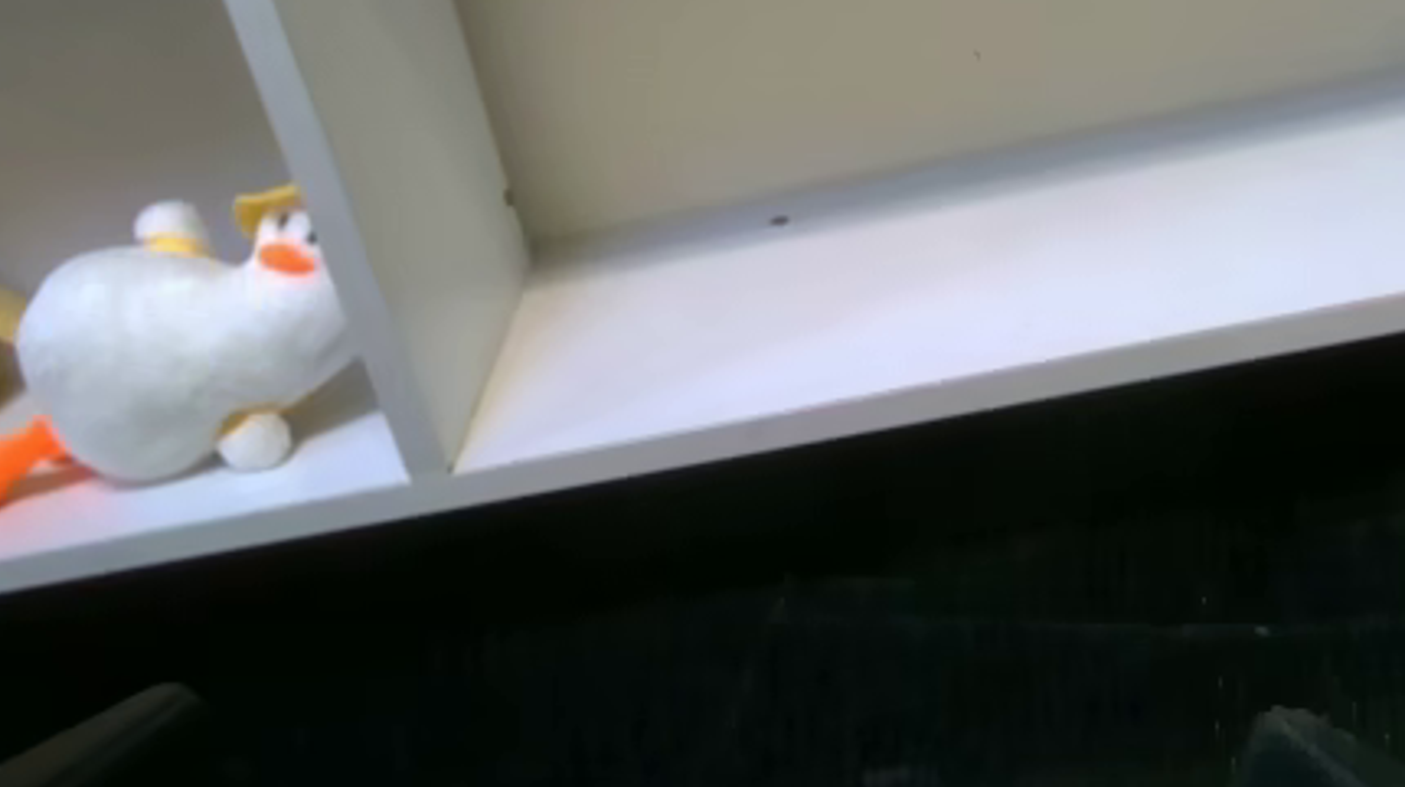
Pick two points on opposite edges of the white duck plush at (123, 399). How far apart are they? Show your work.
True size ~ 7.5 cm
Edge pixels: (96, 252), (138, 480)
Size in pixels = sqrt((138 - 96)**2 + (480 - 252)**2) = 232 px
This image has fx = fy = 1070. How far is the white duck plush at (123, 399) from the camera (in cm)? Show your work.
Depth = focal length * true size / size in pixels = 1070 * 7.5 / 232 = 34.6 cm
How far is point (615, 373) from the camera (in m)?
0.357
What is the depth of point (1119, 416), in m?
0.422
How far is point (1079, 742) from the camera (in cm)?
29.6
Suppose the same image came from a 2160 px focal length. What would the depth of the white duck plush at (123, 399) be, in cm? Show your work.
Depth = focal length * true size / size in pixels = 2160 * 7.5 / 232 = 69.8 cm
